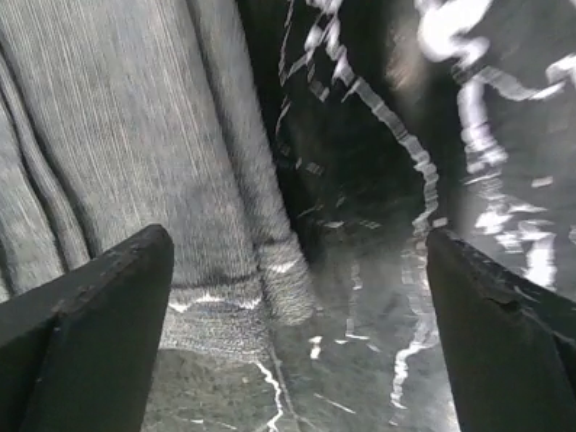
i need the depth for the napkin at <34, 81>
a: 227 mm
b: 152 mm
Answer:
b: 152 mm
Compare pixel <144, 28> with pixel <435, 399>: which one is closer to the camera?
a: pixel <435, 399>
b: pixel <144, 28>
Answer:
b: pixel <144, 28>
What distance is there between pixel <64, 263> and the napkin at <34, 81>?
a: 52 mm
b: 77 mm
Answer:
a: 52 mm
